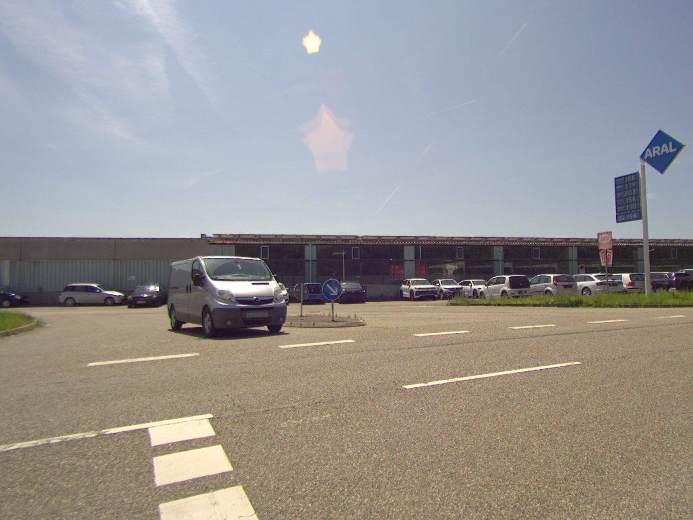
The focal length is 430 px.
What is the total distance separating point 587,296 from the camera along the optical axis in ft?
67.0

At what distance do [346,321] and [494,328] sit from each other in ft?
13.0

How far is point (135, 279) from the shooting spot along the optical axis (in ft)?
110

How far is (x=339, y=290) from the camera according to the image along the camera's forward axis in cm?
1301

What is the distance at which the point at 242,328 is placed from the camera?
12069 millimetres

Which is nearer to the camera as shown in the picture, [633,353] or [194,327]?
[633,353]

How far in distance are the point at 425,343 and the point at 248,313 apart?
422 cm

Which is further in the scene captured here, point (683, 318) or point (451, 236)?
point (451, 236)

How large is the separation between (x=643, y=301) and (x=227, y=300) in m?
18.0

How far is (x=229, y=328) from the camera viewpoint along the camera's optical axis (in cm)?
1203

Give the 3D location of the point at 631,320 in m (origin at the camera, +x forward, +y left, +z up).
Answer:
(11.79, -8.12, -1.66)

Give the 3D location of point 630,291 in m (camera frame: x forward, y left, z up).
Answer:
(21.23, -14.50, -1.53)

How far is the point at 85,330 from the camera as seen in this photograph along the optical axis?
499 inches

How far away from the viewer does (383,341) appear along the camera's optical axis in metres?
8.56

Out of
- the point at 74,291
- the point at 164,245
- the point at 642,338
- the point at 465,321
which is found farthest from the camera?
the point at 164,245

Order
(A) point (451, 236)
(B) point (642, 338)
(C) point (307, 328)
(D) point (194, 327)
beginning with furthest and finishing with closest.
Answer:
(A) point (451, 236) → (D) point (194, 327) → (C) point (307, 328) → (B) point (642, 338)

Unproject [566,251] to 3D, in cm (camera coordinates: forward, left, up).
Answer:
(3913, -2053, 78)

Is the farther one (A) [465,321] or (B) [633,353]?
(A) [465,321]

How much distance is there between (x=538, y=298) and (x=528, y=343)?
1403cm

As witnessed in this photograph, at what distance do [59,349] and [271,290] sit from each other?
432 centimetres

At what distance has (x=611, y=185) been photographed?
72.0 ft

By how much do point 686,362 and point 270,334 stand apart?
790 centimetres

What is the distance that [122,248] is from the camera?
109ft
